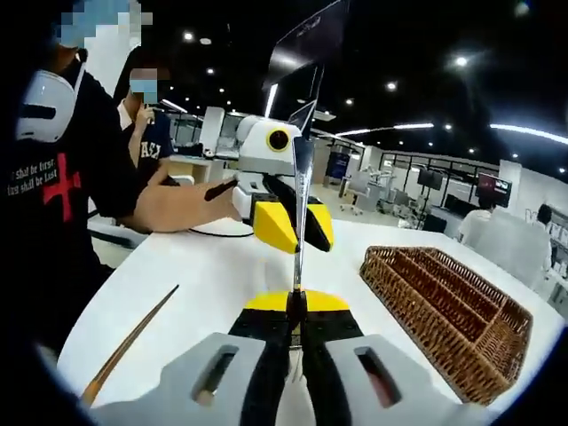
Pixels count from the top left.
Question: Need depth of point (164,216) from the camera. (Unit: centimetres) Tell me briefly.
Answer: Seen from the camera, point (164,216) lies at a depth of 28.2 cm.

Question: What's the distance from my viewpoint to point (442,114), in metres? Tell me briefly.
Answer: The camera is separated from point (442,114) by 2.806 m.

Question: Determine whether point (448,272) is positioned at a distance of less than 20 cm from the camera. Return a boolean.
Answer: false

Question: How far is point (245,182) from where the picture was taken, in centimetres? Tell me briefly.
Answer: Point (245,182) appears at a camera distance of 18.5 cm.

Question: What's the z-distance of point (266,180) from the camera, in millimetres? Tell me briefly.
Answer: The depth of point (266,180) is 216 mm.

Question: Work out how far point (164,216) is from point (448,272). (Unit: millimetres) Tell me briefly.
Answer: Between point (164,216) and point (448,272), the distance is 549 mm.

